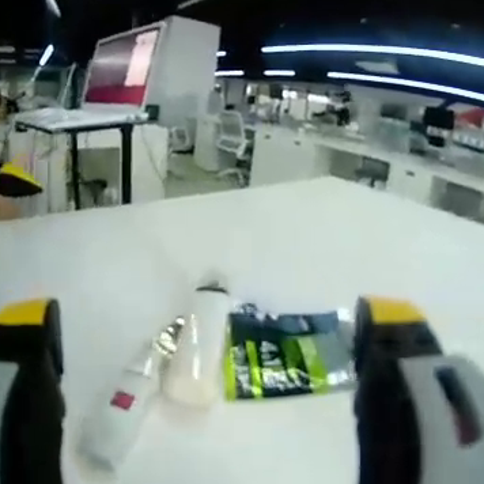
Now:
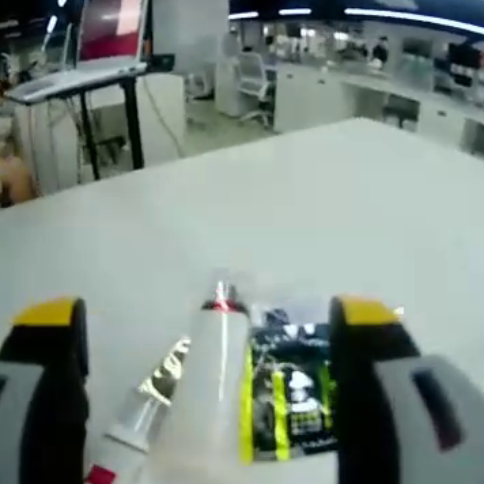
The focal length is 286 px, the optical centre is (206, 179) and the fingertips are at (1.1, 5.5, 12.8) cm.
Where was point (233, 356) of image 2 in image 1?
[217, 329]
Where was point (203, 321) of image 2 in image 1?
[196, 304]
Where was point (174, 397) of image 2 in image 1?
[174, 353]
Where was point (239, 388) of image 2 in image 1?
[222, 350]
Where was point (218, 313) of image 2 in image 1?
[212, 296]
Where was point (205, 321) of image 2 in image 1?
[199, 303]
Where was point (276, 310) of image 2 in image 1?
[248, 304]
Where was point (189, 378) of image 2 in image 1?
[186, 341]
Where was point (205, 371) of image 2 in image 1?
[198, 337]
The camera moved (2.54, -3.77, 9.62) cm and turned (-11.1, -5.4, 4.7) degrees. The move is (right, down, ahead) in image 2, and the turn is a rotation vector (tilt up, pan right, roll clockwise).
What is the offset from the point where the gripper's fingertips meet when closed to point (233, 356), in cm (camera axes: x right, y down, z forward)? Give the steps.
Match in image 1: (217, 329)
Lens distortion: too large to triangulate
Depth: about 15.8 cm
Right of the camera: about 1.7 cm
Down from the camera: about 11.5 cm
From the fingertips = (right, down, depth) - fingertips = (1.7, 11.5, 15.8) - (1.1, 5.5, 12.8) = (0.6, 6.0, 3.0) cm
Would closing now pinch that exact spot? no
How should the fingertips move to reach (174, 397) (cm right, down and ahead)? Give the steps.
Match in image 1: (174, 353)
Lens distortion: too large to triangulate
Depth: about 14.1 cm
Right of the camera: about -2.0 cm
Down from the camera: about 13.9 cm
From the fingertips = (right, down, depth) - fingertips = (-2.0, 13.9, 14.1) - (1.1, 5.5, 12.8) = (-3.1, 8.4, 1.3) cm
Would closing now pinch that exact spot? no
